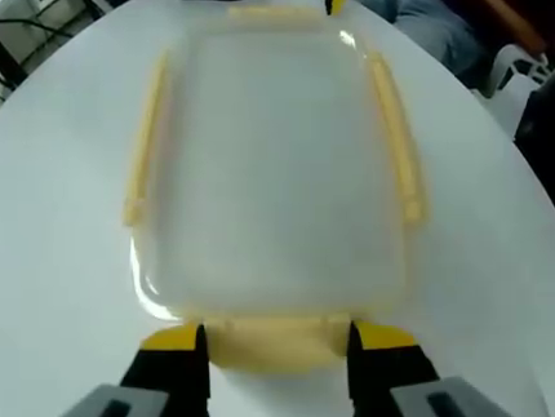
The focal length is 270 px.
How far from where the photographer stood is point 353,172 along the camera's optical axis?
145 mm

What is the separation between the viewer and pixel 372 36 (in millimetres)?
179

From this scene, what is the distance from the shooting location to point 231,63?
6.63 inches

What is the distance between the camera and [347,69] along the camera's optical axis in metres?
0.167

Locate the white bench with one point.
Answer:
[12, 280]

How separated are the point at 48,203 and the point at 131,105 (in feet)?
0.309

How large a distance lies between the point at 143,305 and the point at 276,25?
21.8 centimetres

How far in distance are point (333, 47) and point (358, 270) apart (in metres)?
0.157

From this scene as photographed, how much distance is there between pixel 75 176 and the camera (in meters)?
0.148

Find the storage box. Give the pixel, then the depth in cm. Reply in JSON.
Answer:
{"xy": [275, 168], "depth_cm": 14.6}

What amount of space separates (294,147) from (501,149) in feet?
0.535

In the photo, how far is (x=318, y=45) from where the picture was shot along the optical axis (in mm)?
174

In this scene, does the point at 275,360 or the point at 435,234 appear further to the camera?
the point at 435,234

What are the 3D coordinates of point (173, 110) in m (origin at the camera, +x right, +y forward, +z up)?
(-0.067, 0.157, 0.063)

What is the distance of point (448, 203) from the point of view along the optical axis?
14.1cm

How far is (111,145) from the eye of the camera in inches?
6.03

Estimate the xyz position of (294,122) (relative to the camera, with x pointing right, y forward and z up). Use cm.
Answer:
(1.0, 15.4, 5.1)
